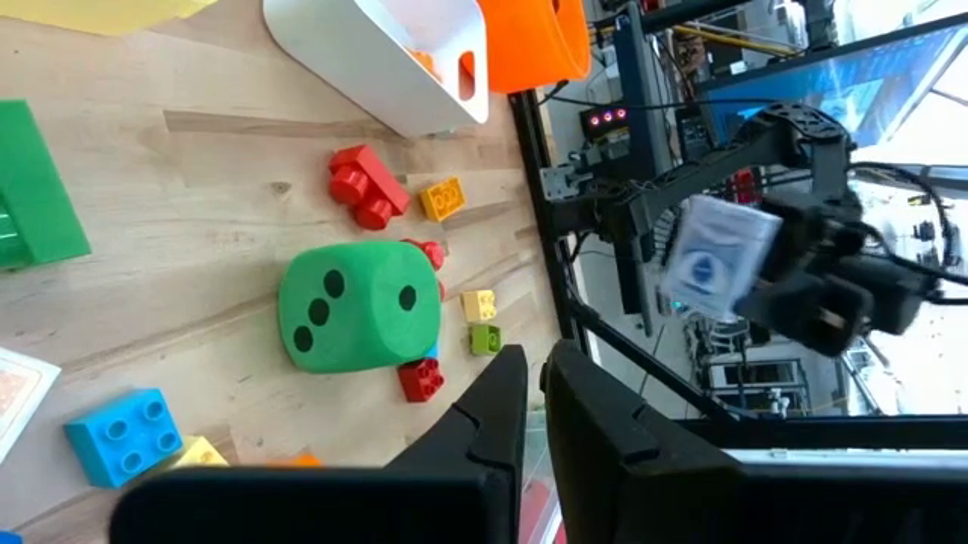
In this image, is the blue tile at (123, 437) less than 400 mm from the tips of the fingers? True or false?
true
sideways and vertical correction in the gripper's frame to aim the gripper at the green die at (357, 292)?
left: 87 mm, down: 51 mm
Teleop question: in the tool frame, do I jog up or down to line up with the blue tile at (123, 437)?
down
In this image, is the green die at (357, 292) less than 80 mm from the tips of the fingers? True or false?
false
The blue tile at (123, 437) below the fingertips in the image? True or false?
true
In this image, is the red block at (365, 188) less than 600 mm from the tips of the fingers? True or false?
true
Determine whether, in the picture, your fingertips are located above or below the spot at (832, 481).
above
